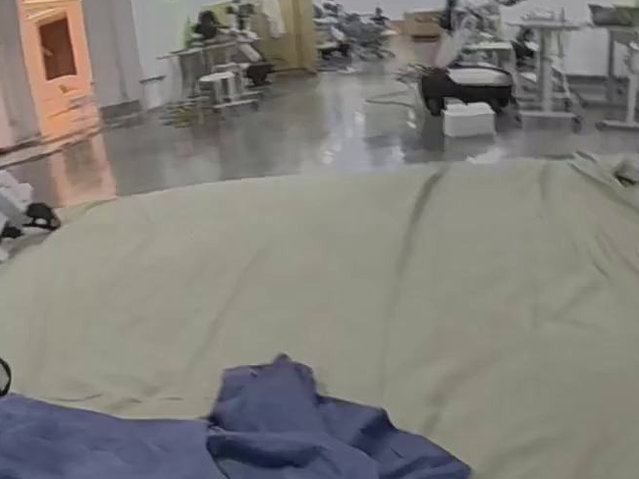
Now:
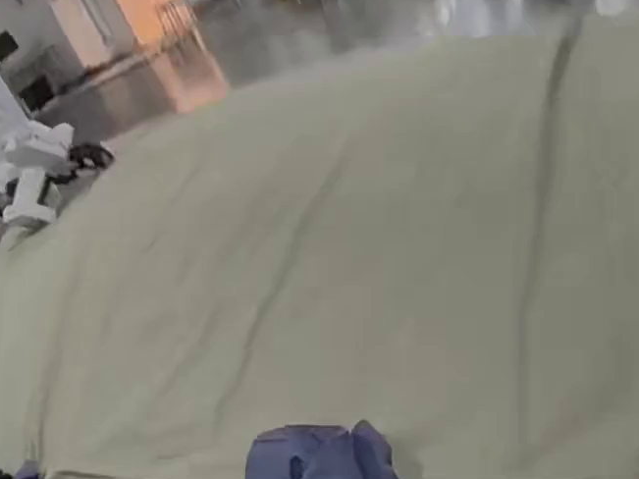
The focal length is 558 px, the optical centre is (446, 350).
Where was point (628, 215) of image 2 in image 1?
[451, 280]
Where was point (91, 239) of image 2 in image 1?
[56, 275]
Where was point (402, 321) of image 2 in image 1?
[313, 324]
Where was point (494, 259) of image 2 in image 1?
[369, 298]
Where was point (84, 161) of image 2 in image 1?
[37, 219]
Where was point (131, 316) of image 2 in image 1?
[108, 320]
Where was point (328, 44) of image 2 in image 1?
[219, 171]
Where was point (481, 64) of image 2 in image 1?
[367, 193]
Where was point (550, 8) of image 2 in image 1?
[425, 159]
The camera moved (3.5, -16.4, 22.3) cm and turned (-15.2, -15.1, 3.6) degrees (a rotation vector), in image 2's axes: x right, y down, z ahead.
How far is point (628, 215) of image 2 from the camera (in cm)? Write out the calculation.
Same point in image 1: (451, 280)
Lens distortion: too large to triangulate
Estimated depth: about 37.8 cm
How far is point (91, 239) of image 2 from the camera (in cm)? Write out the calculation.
Same point in image 1: (56, 275)
Lens distortion: too large to triangulate
Estimated depth: about 65.4 cm
